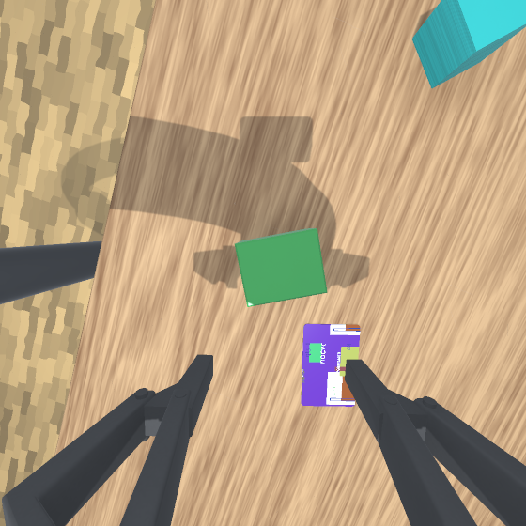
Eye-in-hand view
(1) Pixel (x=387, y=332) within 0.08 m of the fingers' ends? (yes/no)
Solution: No
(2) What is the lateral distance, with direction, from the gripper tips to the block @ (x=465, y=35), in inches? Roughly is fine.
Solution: 5 right
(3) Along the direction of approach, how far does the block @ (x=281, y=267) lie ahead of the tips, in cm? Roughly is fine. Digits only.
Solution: 5
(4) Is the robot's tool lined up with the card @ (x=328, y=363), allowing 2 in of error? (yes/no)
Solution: No
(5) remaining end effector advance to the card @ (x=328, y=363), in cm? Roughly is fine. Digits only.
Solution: 10
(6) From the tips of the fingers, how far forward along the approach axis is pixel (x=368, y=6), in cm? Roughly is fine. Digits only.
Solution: 10
